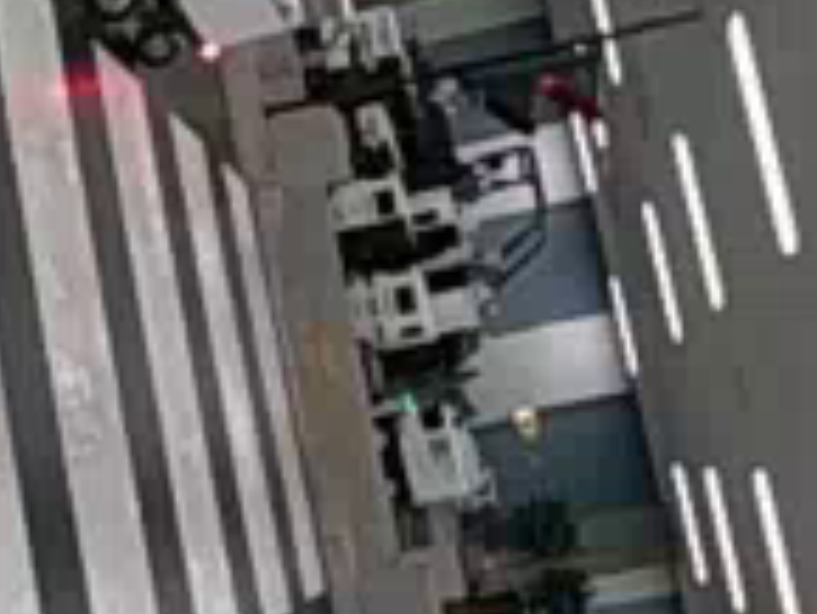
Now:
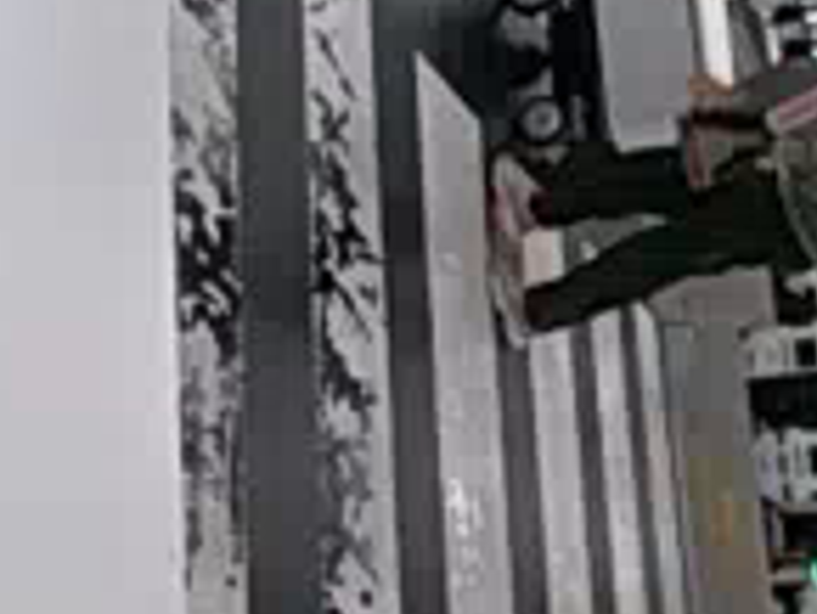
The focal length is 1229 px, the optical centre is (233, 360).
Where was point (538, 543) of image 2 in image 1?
[150, 406]
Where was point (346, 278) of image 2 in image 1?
out of view
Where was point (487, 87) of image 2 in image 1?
out of view
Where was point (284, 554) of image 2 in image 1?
out of view
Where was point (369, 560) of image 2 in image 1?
out of view
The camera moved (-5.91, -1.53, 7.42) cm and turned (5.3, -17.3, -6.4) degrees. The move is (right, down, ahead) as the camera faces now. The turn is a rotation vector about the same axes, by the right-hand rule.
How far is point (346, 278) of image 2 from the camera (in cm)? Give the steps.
In image 1: out of view, so can't triangulate
Estimated depth ≈ 284.8 cm
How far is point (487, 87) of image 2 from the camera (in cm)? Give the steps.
In image 1: out of view, so can't triangulate
Estimated depth ≈ 414.9 cm
